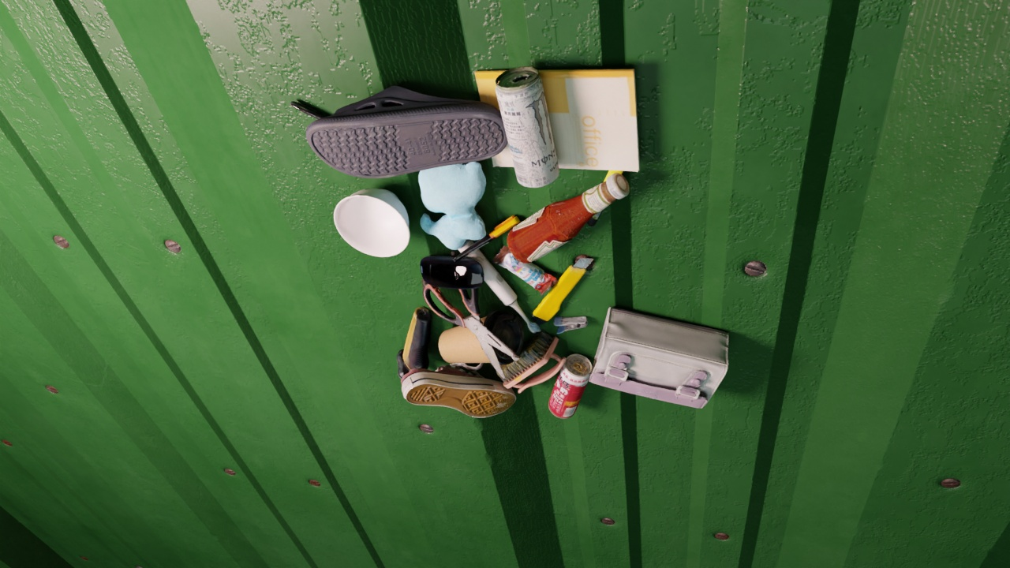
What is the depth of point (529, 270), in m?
1.13
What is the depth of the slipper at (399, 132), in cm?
97.2
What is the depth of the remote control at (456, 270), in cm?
115.1
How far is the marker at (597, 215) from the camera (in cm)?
101.1
